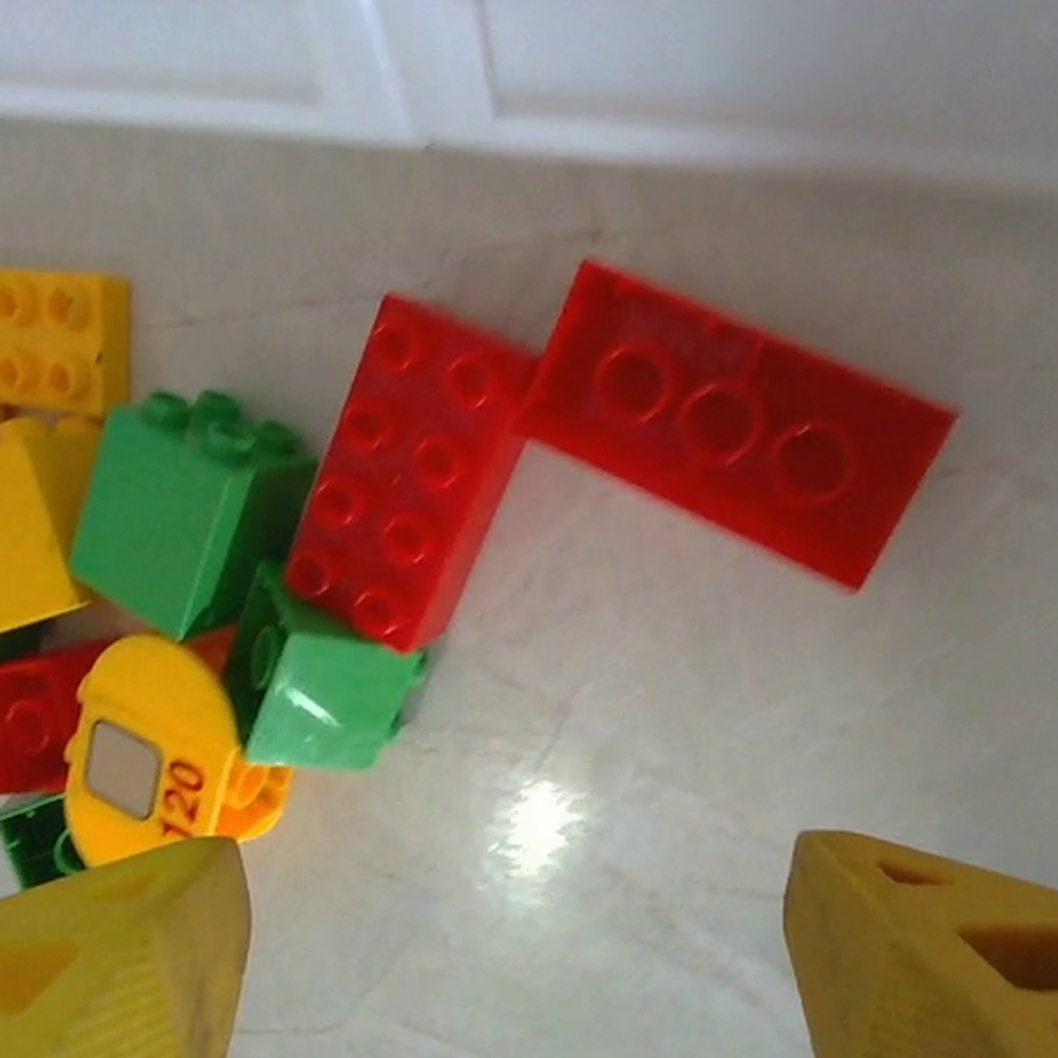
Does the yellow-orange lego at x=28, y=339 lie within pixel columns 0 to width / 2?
yes

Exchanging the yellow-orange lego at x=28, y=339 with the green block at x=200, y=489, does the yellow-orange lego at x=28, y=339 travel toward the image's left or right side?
right

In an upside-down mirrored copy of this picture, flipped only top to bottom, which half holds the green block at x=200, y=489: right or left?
left

